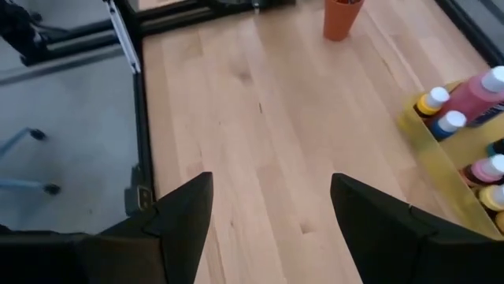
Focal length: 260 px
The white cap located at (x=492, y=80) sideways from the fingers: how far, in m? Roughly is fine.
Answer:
Right 0.31 m
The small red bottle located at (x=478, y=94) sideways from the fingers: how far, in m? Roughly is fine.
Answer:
Right 0.31 m
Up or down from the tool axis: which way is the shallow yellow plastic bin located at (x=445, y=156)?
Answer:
Down
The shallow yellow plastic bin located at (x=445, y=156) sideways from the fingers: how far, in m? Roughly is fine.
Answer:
Right 0.29 m
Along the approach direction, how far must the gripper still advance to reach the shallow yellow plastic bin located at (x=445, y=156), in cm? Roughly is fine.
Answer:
Approximately 26 cm
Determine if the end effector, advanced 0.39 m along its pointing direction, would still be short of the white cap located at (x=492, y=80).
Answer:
Nope
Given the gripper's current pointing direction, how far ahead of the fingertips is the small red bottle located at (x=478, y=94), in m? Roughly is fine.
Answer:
Approximately 0.26 m
